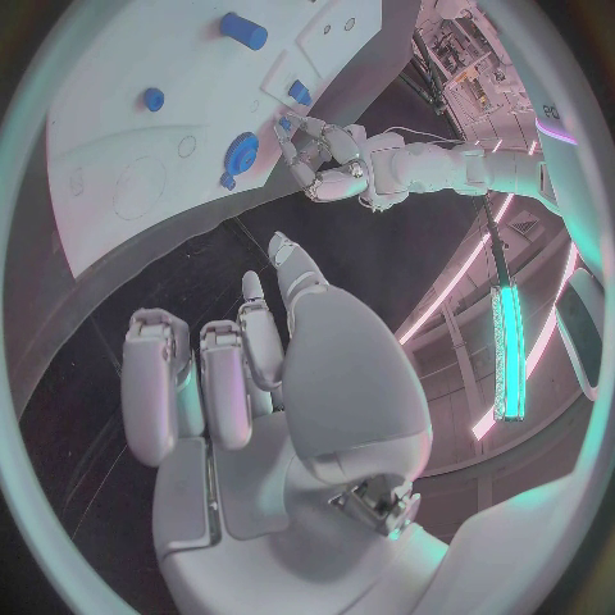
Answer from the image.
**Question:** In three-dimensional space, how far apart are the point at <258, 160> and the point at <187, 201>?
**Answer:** 156 mm

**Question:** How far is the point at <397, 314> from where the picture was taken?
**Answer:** 1070 mm

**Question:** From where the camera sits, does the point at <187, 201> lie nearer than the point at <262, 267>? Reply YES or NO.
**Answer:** YES

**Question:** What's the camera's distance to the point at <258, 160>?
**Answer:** 285 mm

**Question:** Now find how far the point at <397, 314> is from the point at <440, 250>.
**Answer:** 438 mm

